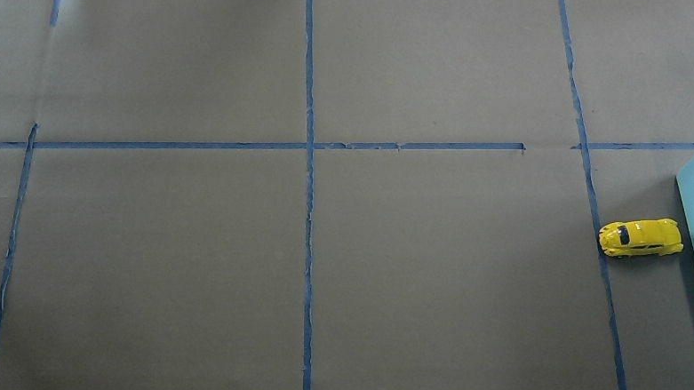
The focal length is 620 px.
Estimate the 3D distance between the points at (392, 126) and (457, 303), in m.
0.273
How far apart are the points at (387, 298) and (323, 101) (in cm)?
31.1
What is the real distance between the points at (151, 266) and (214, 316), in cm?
11.0
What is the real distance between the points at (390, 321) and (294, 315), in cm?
12.5
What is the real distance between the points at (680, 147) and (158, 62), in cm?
78.0
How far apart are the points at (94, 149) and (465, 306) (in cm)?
56.4
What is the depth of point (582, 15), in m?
0.981
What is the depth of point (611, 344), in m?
0.798
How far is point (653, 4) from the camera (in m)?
0.989
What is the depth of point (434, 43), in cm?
96.6
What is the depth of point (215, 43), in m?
0.961
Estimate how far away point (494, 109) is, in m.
0.927
